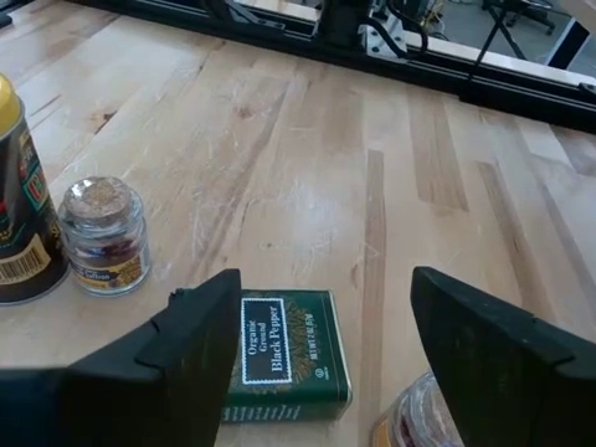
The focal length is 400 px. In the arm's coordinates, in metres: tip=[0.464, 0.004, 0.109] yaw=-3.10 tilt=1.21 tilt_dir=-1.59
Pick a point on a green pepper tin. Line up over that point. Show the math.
Green pepper tin: pixel (284, 354)
Spot straight below the gripper: (268, 443)
Gap right in the picture ≈ 0.002 m
Gap up in the picture ≈ 0.026 m
Picture right, in the arm's axes = (cos(yaw), sin(yaw)) = (cos(-3.10), sin(-3.10)) = (-0.999, -0.042)
Picture up, in the arm's axes = (-sin(yaw), cos(yaw)) = (0.042, -0.999)
Move = gap right × picture right + gap up × picture up = 0.002 × (-0.999, -0.042) + 0.026 × (0.042, -0.999) = (-0.001, -0.026) m
New position = tip + move = (0.464, 0.004) + (-0.001, -0.026) = (0.463, -0.022) m
Length of the move = √((-0.001)² + (-0.026)²) = 0.026 m
Already lined up (within 0.02 m)? 0.026 ≥ 0.02, so no
